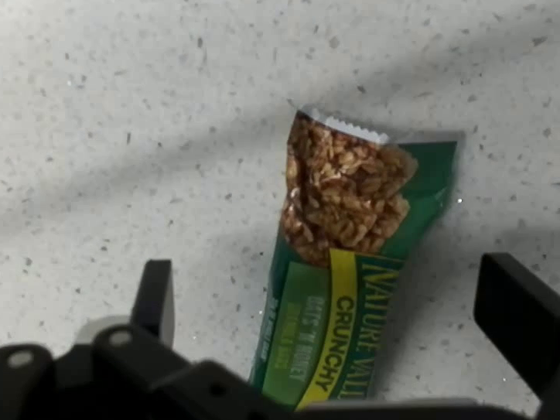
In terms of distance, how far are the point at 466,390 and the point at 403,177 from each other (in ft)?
0.30

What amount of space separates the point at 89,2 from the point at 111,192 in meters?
0.06

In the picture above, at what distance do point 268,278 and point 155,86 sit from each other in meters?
0.07

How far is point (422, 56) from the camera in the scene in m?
0.18

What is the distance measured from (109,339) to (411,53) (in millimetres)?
123

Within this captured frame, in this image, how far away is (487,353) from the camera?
8.25 inches

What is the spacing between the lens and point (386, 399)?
0.22 m

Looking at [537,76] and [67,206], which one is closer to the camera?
[537,76]

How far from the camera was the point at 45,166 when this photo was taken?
0.19 m

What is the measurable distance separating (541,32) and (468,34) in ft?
0.07

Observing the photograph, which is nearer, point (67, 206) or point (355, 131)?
point (355, 131)

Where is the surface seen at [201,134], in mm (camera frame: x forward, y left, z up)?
(186, 26, 25)

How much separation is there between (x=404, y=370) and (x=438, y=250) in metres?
0.05

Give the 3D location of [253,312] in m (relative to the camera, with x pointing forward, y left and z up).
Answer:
(0.208, 0.010, -0.038)

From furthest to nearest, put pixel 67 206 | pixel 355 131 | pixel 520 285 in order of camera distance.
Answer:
pixel 67 206 → pixel 355 131 → pixel 520 285

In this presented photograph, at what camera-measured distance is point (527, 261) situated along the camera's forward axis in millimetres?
197

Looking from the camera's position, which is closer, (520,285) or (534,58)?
(520,285)

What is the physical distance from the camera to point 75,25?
6.92 inches

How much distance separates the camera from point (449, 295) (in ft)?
0.66

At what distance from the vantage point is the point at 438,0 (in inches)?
6.72

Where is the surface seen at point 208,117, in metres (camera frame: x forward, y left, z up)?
(0.184, 0.024, 0.031)

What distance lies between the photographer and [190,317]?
0.21 m

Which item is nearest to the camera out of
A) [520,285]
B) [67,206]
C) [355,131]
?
[520,285]
